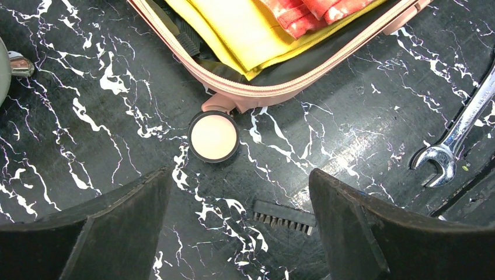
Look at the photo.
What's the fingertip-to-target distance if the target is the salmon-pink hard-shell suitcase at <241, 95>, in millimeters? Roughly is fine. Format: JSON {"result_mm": 76}
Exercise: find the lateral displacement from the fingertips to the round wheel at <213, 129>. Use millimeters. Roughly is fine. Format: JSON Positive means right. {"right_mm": -27}
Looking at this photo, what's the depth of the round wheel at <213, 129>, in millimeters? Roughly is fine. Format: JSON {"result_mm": 259}
